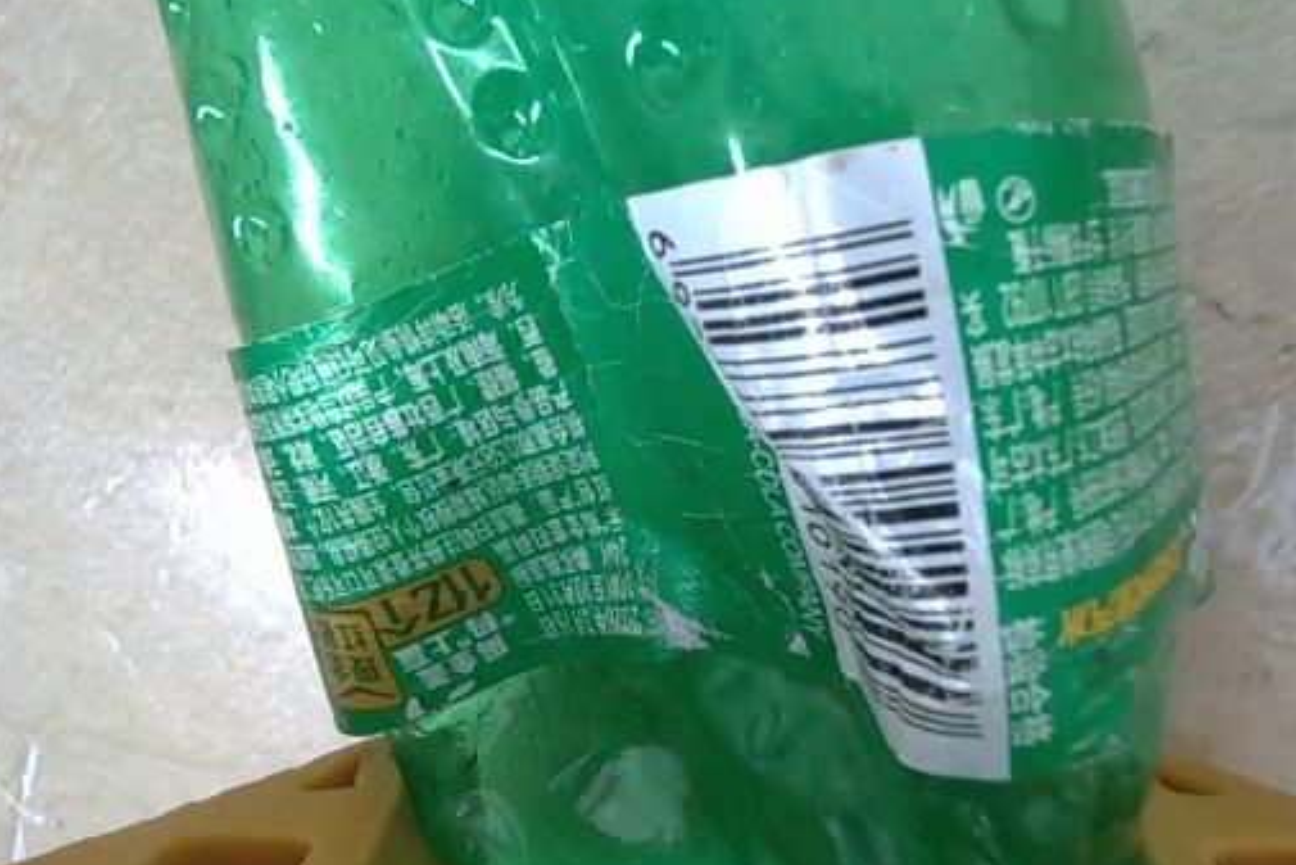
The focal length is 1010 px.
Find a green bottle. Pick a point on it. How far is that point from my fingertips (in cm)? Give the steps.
Where the fingertips would meet: at (766, 784), depth: about 9.4 cm
Green bottle: at (689, 175), depth: about 6.0 cm
Forward = object depth - fingertip depth = 6.0 - 9.4 = -3.4 cm
Right of the fingertips: about -0.5 cm
Down from the fingertips: about -4.8 cm
Distance = sqrt(forward^2 + right^2 + down^2) = sqrt((-3.4)^2 + (-0.5)^2 + (-4.8)^2) = 5.9 cm
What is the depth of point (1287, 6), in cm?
8.6
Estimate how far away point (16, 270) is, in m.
0.106
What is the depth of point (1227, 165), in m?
0.088
